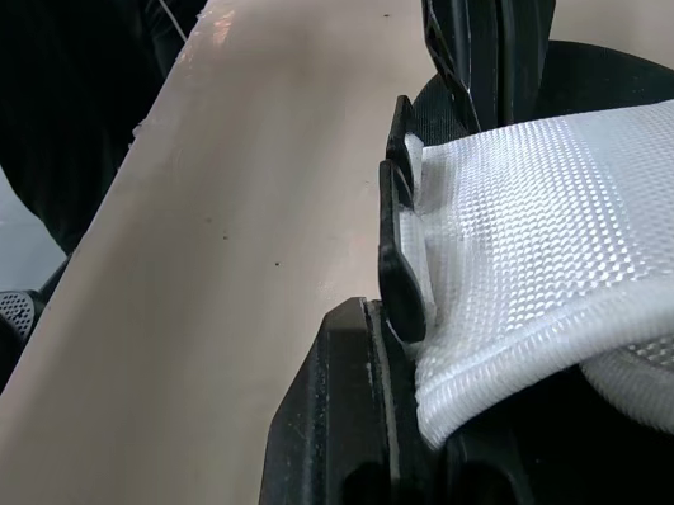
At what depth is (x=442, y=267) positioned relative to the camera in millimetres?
73

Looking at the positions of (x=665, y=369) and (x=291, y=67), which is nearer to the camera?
(x=665, y=369)

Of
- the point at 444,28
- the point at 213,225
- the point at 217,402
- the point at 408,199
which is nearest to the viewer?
the point at 408,199

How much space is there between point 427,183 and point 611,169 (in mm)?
31

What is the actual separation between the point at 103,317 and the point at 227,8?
0.22 m

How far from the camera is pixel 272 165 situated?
0.20 meters

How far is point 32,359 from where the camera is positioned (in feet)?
0.56

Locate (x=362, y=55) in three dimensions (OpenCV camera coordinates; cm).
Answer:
(1.2, -9.5, 24.3)

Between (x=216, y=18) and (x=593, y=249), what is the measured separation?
300 millimetres

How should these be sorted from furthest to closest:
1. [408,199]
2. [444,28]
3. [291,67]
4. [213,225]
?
[291,67]
[213,225]
[444,28]
[408,199]

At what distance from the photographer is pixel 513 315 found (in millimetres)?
60

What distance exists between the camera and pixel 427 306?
0.213ft

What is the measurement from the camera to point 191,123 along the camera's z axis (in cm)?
23.8

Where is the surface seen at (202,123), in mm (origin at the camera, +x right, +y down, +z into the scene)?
(-63, -60, 236)

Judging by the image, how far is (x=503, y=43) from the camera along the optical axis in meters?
0.11

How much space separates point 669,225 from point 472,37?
2.50 inches

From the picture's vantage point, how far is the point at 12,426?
0.506 feet

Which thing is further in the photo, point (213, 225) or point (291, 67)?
point (291, 67)

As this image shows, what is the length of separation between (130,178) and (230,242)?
72 millimetres

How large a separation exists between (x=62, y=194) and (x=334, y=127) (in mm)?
766

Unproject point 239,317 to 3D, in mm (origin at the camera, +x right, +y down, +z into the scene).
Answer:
(-31, 21, 161)

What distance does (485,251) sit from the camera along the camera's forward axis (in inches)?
2.78

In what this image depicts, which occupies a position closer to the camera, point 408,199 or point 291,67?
point 408,199
